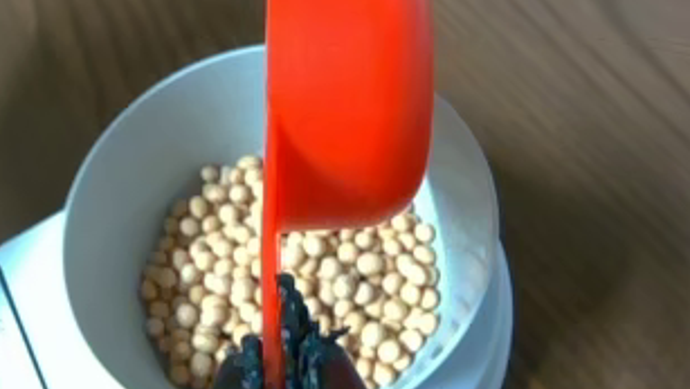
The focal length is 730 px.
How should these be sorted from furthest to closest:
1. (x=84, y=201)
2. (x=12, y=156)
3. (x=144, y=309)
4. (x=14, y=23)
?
1. (x=14, y=23)
2. (x=12, y=156)
3. (x=144, y=309)
4. (x=84, y=201)

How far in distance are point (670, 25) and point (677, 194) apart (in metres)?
0.084

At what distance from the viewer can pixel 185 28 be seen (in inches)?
13.70

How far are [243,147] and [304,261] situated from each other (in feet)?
0.164

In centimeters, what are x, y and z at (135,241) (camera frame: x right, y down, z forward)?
(-6.7, 1.5, 23.0)

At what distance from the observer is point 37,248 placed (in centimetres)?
26.6

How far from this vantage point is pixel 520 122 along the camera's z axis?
0.307m

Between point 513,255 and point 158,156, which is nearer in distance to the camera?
point 158,156

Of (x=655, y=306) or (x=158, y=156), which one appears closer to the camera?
(x=158, y=156)

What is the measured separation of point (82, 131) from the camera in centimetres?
32.0

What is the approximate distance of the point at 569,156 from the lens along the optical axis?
0.973 feet

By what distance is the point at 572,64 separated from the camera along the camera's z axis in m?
0.319

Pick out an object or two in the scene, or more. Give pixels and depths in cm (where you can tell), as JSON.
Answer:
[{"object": "bowl", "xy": [117, 207], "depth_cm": 22.1}, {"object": "beans", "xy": [318, 277], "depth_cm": 22.1}, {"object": "scoop", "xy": [340, 66]}]

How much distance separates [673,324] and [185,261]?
16.5 cm

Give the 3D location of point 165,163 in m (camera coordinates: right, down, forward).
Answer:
(-0.059, -0.010, 0.234)

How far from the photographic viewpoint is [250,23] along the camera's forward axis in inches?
13.57

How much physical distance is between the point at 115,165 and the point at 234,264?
4.8 cm

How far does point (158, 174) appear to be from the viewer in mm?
234
